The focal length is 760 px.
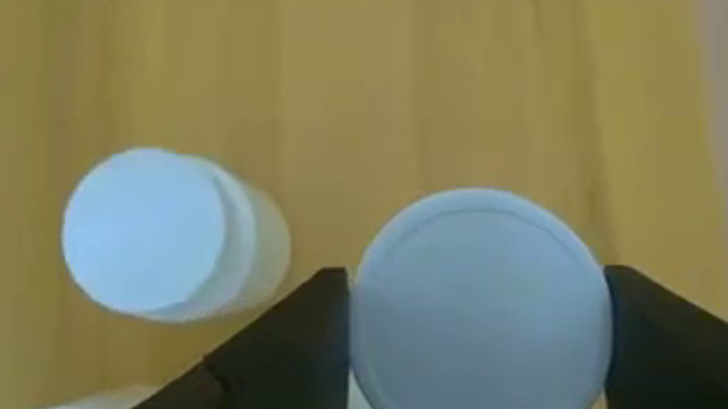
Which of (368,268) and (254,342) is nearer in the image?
(254,342)

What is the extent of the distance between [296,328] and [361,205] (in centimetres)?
15.1

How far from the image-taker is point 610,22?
0.770 ft

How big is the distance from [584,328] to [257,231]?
0.342 feet

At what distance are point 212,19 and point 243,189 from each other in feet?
0.278

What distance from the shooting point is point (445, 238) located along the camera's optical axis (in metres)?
0.100

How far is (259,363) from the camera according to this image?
0.247 feet

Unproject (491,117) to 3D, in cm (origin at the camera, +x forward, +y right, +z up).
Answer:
(23.5, 4.0, 2.7)

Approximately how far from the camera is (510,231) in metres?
0.099

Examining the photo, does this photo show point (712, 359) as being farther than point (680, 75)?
No

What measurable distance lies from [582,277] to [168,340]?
0.164 m

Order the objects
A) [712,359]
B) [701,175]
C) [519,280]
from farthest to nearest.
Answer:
[701,175] → [519,280] → [712,359]

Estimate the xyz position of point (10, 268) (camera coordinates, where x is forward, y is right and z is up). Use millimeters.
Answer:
(239, -109, -20)

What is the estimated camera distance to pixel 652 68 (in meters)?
0.232

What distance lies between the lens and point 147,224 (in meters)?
0.164

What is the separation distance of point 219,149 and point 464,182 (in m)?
0.077

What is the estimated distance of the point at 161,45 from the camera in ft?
0.802

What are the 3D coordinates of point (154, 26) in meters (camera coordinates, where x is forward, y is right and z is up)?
(0.245, -0.068, 0.058)

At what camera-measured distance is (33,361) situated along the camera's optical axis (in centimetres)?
23.5

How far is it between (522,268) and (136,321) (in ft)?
0.538

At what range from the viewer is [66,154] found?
0.240m

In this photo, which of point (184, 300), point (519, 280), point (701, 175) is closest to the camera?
point (519, 280)

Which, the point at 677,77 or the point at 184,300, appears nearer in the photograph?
the point at 184,300
